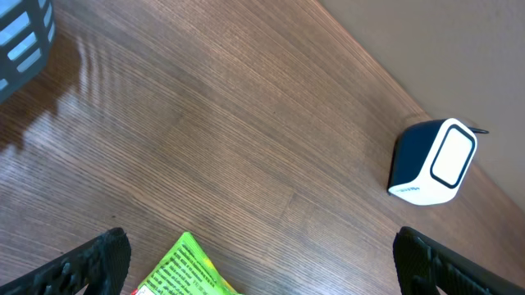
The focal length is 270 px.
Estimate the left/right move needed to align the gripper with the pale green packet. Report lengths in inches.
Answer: 2.7 inches left.
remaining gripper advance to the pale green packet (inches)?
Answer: 3.5 inches.
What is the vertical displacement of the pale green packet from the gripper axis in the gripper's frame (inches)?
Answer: 5.0 inches down.
